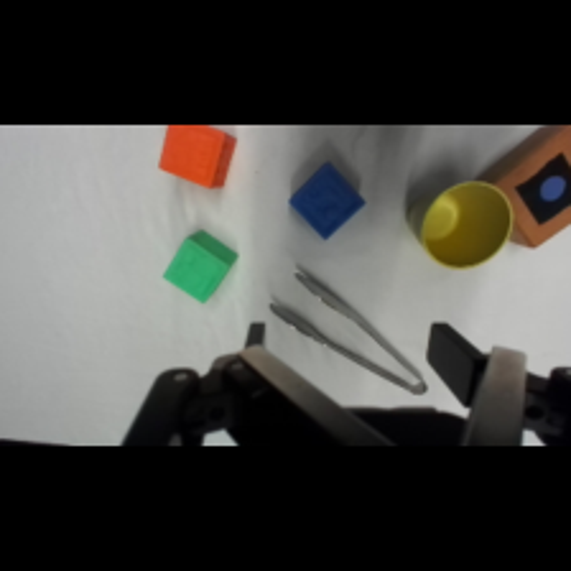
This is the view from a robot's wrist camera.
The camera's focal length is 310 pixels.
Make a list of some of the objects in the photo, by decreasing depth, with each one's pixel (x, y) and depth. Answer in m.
- metal tongs: [332, 302]; 0.383 m
- green cube: [200, 266]; 0.338 m
- yellow cup: [467, 225]; 0.331 m
- blue cube: [327, 200]; 0.309 m
- orange cube: [200, 154]; 0.303 m
- orange cube: [536, 174]; 0.298 m
- brown box: [544, 146]; 0.291 m

